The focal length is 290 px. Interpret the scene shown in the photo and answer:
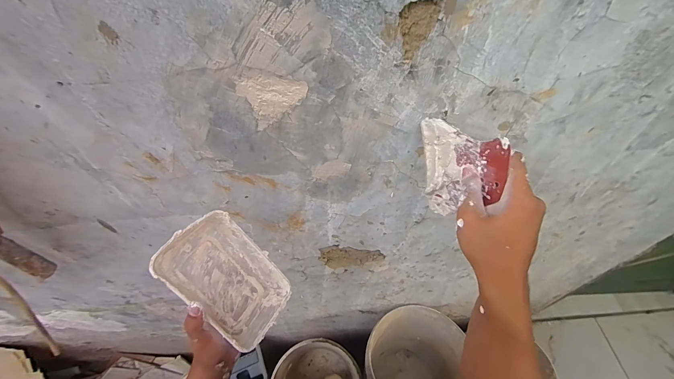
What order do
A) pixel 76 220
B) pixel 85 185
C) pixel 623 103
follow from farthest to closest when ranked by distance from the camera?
pixel 76 220 > pixel 85 185 > pixel 623 103

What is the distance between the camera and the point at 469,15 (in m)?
0.251

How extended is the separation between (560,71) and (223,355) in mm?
513

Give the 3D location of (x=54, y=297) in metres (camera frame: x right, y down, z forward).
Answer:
(-0.676, 0.258, 0.693)

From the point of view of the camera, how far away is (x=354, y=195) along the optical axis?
446 mm

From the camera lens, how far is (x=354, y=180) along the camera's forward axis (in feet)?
1.366

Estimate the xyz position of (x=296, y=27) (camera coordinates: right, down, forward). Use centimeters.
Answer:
(-3.5, -13.9, 24.9)

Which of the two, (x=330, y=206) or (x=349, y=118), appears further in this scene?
(x=330, y=206)

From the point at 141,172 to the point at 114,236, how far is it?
8.08 inches

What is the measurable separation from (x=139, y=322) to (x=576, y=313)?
1910 mm

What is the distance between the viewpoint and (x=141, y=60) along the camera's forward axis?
0.855ft

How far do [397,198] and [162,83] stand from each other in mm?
342

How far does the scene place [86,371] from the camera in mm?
1248

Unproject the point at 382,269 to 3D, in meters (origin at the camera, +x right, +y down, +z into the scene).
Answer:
(0.108, 0.188, 0.683)

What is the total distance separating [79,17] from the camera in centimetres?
22.9

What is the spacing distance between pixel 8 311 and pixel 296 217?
2.859ft

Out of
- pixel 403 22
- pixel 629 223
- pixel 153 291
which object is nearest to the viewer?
pixel 403 22

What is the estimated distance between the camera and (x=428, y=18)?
25.1 centimetres

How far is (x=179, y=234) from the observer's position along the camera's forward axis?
1.173 feet

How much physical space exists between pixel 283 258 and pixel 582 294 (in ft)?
5.390

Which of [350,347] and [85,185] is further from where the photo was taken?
[350,347]

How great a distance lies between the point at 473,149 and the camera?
30.5cm

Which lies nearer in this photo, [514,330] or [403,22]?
[403,22]
